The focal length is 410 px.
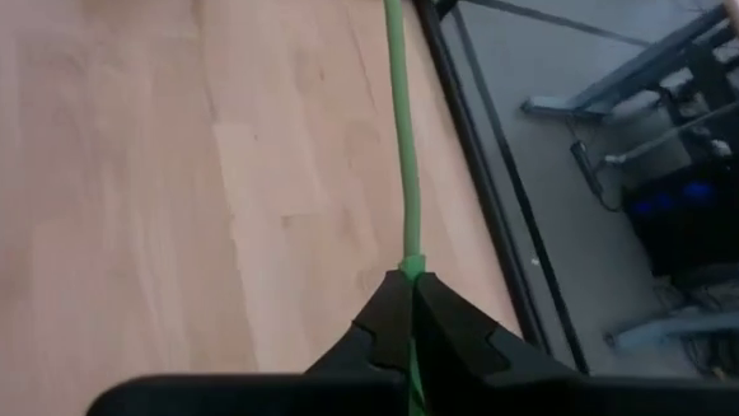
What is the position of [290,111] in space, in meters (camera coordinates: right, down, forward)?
(-0.082, -0.100, 0.431)

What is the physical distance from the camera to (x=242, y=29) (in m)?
0.44

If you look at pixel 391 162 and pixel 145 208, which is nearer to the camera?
pixel 145 208

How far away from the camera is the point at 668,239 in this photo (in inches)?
83.07

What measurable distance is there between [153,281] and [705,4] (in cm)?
500.7

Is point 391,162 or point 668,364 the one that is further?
point 668,364

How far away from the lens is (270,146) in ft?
1.33

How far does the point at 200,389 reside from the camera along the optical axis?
0.03 metres

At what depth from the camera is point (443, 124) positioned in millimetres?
532

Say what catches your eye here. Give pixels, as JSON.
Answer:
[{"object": "thin green stem", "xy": [402, 136]}]

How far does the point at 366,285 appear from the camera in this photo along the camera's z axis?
405mm

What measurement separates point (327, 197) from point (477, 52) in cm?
190.3

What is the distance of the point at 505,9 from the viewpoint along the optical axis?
2317 millimetres

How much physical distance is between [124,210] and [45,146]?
0.07 meters

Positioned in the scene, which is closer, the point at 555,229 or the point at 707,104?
the point at 555,229

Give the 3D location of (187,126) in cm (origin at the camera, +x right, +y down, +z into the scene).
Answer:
(-16.4, -7.3, 37.4)

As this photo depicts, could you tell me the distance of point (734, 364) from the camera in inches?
83.20

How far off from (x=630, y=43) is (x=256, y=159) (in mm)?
3463
